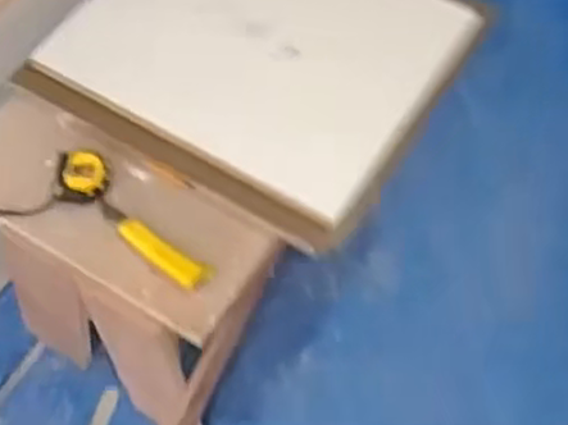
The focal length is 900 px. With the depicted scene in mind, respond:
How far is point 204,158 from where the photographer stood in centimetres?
118.8

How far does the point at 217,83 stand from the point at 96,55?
176 mm

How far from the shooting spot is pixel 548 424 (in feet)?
5.01

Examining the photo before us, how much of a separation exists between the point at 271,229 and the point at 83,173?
0.25 metres

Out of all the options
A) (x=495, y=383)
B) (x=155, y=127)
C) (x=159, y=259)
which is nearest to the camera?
(x=159, y=259)

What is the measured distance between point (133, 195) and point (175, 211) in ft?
0.20

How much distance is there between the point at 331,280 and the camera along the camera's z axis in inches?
65.81

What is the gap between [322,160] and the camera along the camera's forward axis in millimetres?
1160

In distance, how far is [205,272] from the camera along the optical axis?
3.578ft

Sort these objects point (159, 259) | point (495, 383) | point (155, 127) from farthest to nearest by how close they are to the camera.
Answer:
point (495, 383) → point (155, 127) → point (159, 259)

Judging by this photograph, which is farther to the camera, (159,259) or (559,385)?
(559,385)

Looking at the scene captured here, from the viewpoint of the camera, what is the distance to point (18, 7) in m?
1.44

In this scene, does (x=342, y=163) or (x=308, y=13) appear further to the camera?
(x=308, y=13)

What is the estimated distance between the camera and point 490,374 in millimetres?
1560

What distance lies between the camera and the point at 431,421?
1.51 metres

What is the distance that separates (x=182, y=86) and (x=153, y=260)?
27.6 cm

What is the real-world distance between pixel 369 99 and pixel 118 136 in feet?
1.12

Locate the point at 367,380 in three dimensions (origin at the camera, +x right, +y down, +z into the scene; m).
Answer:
(0.137, 0.282, 1.551)

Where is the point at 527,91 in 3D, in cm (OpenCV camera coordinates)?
(50.0, -25.2, 190.5)

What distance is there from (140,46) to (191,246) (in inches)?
12.58

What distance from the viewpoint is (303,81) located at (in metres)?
1.22

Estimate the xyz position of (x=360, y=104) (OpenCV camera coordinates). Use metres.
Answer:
(0.099, -0.142, 1.186)

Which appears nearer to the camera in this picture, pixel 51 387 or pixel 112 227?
pixel 112 227
